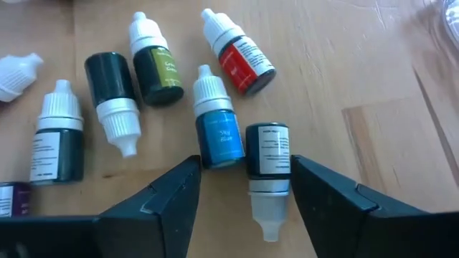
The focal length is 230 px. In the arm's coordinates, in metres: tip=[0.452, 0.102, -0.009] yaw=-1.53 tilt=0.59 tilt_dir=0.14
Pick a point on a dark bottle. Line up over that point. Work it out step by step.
Dark bottle: at (269, 161)
Going straight down, the gripper lands at: (251, 168)
Gap right in the image ≈ 0.006 m
Gap up in the image ≈ 0.002 m
Image right, in the arm's axes = (cos(yaw), sin(yaw)) = (cos(-1.53), sin(-1.53)) = (0.041, -0.999)
Image up, in the arm's axes = (-sin(yaw), cos(yaw)) = (0.999, 0.041)
Move = gap right × image right + gap up × image up = 0.006 × (0.041, -0.999) + 0.002 × (0.999, 0.041) = (0.002, -0.006) m
Goal = tip + move = (0.452, 0.102) + (0.002, -0.006) = (0.454, 0.096) m
Length of the move = √(0.002² + (-0.006)²) = 0.006 m
Lined up to begin with (within 0.02 m)? 0.006 < 0.02, so yes
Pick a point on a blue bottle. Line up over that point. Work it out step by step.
Blue bottle: at (217, 132)
Going straight down, the gripper lands at: (251, 168)
Gap right in the image ≈ -0.014 m
Gap up in the image ≈ 0.014 m
Image right, in the arm's axes = (cos(yaw), sin(yaw)) = (cos(-1.53), sin(-1.53)) = (0.041, -0.999)
Image up, in the arm's axes = (-sin(yaw), cos(yaw)) = (0.999, 0.041)
Move = gap right × image right + gap up × image up = -0.014 × (0.041, -0.999) + 0.014 × (0.999, 0.041) = (0.013, 0.015) m
Goal = tip + move = (0.452, 0.102) + (0.013, 0.015) = (0.465, 0.117) m
Length of the move = √(0.013² + 0.015²) = 0.01985 m
Lined up to begin with (within 0.02 m)? 0.01985 < 0.02, so yes
